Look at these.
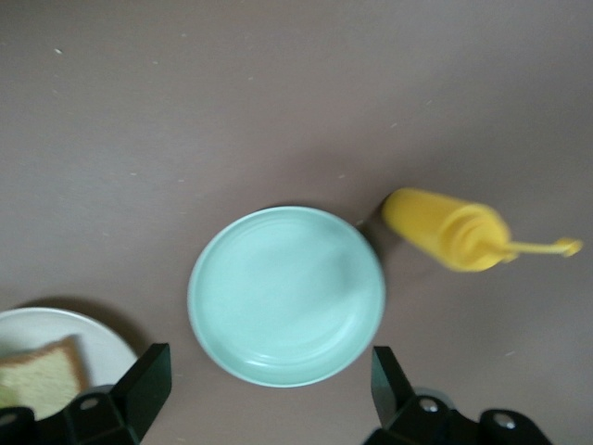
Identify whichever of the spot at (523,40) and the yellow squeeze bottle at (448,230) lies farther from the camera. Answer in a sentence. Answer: That's the spot at (523,40).
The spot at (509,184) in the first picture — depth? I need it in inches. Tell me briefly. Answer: About 15.3 inches.
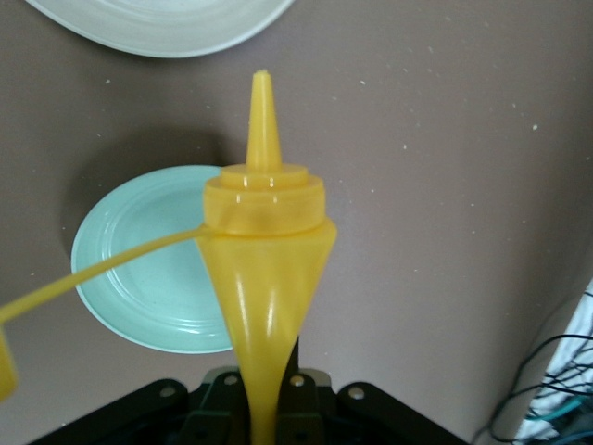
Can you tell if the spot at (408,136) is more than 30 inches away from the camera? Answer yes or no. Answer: No
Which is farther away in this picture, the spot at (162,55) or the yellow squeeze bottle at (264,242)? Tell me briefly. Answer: The spot at (162,55), by depth.
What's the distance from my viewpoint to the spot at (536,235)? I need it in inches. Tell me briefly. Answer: Close to 16.0 inches.
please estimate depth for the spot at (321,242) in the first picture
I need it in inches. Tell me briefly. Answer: About 14.8 inches.
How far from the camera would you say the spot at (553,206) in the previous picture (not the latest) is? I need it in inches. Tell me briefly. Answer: Roughly 15.7 inches.
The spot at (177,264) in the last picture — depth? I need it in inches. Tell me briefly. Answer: Around 12.5 inches.
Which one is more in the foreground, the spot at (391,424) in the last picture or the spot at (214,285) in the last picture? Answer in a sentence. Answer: The spot at (391,424) in the last picture is nearer.
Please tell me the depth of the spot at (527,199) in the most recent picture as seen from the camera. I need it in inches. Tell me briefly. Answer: Roughly 14.7 inches from the viewpoint.
